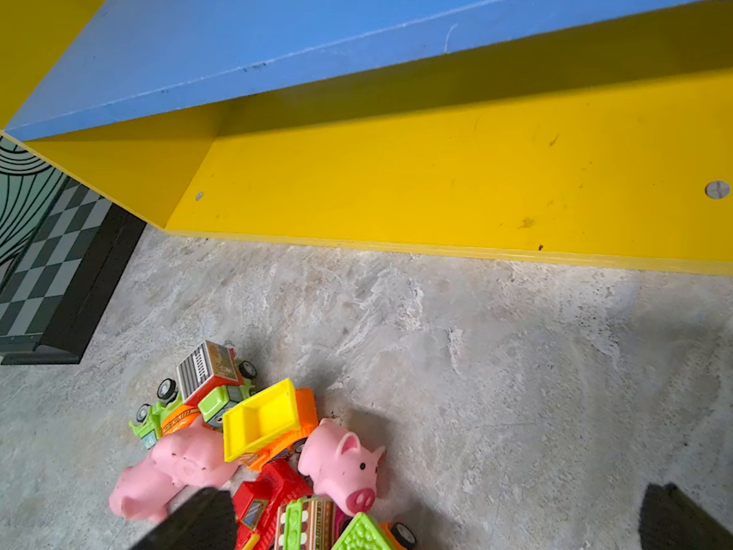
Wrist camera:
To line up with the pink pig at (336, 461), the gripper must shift left.
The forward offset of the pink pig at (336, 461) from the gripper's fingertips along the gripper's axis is eight centimetres.
